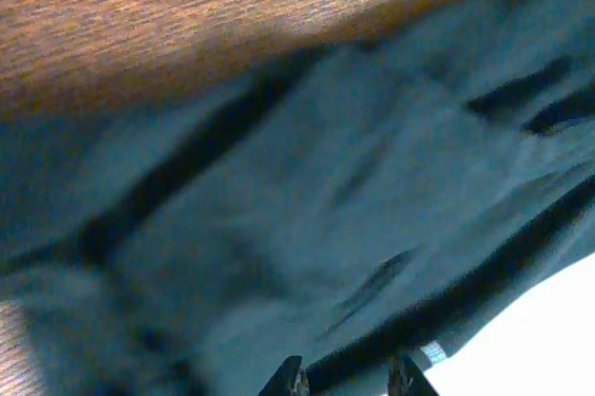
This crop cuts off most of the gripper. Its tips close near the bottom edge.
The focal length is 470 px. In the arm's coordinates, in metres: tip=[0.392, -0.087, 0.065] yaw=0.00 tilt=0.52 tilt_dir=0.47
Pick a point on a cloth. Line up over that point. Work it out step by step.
Cloth: pixel (317, 214)
Going straight down, the gripper lands at: (250, 267)
Gap right in the picture ≈ 0.026 m
Gap up in the picture ≈ 0.016 m
Picture right, in the arm's axes = (cos(yaw), sin(yaw)) = (cos(0.00), sin(0.00)) = (1.000, 0.000)
Picture up, in the arm's axes = (-sin(yaw), cos(yaw)) = (0.000, 1.000)
Move = gap right × picture right + gap up × picture up = 0.026 × (1.000, 0.000) + 0.016 × (0.000, 1.000) = (0.026, 0.016) m
New position = tip + move = (0.392, -0.087) + (0.026, 0.016) = (0.418, -0.071) m
Distance to move = √(0.026² + 0.016²) = 0.031 m
Lined up to begin with (within 0.02 m)? 0.031 ≥ 0.02, so no
